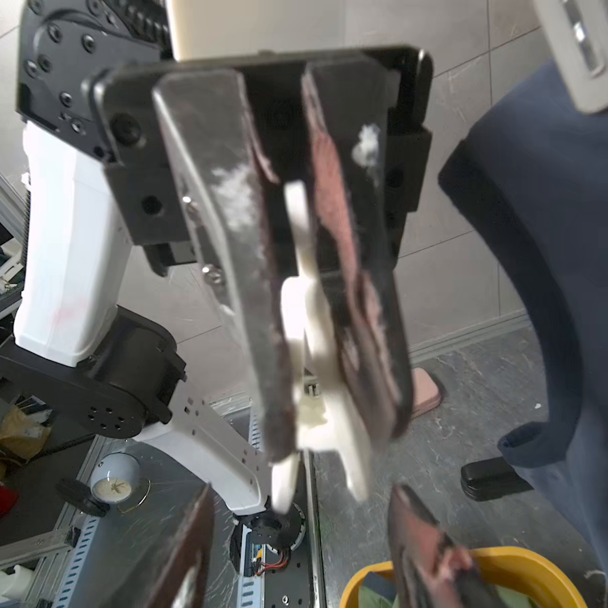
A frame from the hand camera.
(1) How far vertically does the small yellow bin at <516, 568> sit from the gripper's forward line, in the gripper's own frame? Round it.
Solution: Down: 31 centimetres
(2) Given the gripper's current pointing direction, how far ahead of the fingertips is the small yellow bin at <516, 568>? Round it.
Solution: 15 centimetres
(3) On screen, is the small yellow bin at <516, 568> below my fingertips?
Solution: Yes
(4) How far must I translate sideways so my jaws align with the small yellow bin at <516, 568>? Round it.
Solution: Right: 23 centimetres
